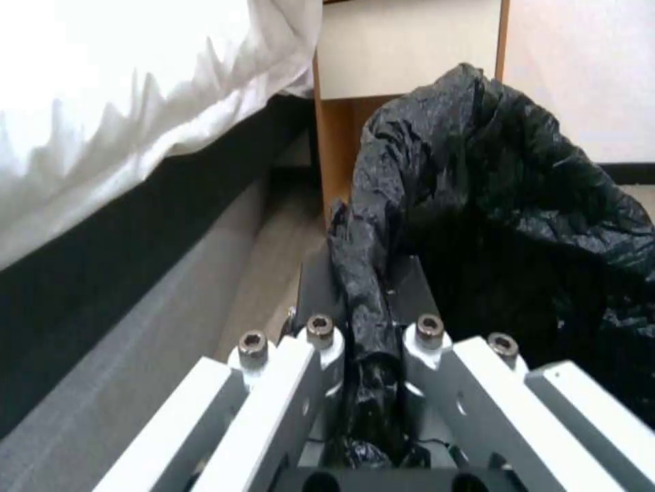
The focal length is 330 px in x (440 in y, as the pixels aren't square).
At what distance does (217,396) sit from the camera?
77 mm

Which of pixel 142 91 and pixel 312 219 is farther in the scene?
pixel 312 219

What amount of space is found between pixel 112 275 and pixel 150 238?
0.062 m

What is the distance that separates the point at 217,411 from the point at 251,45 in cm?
50.7

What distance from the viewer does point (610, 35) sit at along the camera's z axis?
0.814 metres

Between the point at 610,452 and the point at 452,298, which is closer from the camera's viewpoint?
the point at 610,452

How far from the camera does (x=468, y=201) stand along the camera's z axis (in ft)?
0.552

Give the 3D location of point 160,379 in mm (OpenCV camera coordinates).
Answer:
(-225, 130, 441)

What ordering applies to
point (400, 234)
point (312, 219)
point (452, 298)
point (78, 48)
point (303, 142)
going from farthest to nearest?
point (303, 142) → point (312, 219) → point (78, 48) → point (452, 298) → point (400, 234)

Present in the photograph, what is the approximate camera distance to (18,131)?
229 millimetres

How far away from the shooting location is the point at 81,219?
11.82 inches

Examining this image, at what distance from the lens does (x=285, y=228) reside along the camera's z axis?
94.4 cm

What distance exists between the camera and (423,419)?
0.307 ft

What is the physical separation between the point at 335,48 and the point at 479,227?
61.7 centimetres

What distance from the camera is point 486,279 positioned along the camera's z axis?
0.188 metres

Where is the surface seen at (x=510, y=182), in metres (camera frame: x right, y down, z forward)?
(0.094, -0.026, 0.174)

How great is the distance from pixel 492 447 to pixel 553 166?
145mm

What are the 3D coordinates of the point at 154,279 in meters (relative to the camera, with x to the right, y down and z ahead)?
(-0.235, 0.031, 0.446)

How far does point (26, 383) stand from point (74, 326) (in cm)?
5.1

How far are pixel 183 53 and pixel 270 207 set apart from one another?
0.674m

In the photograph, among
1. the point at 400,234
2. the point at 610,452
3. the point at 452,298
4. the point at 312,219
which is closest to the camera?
the point at 610,452

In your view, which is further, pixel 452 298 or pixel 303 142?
pixel 303 142

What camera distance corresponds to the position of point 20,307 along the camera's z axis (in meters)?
0.284
